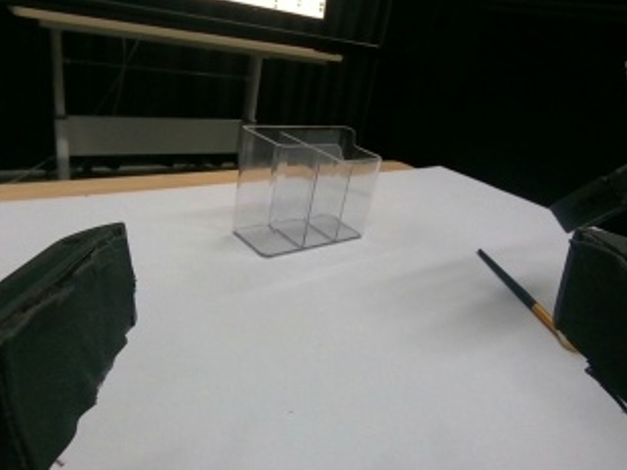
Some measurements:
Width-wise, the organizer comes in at thirteen centimetres.
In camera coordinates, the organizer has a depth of thirty-eight centimetres.
